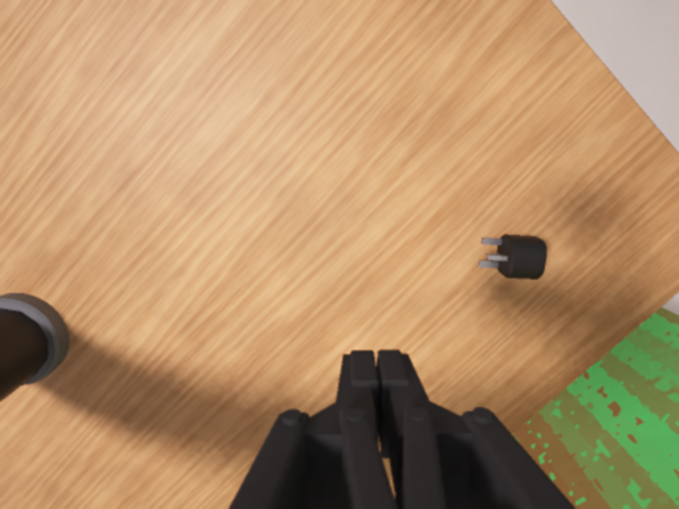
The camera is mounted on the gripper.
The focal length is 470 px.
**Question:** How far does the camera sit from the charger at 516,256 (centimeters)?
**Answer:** 40.6 centimeters

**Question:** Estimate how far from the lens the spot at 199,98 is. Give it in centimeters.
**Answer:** 41.0 centimeters

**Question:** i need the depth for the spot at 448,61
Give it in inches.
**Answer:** 16.0 inches

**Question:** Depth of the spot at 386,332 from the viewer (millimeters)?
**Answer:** 465 millimeters

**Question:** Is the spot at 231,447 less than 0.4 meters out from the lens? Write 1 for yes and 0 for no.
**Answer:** 0

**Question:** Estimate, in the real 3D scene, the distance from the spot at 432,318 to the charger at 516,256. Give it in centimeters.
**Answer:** 10.4 centimeters

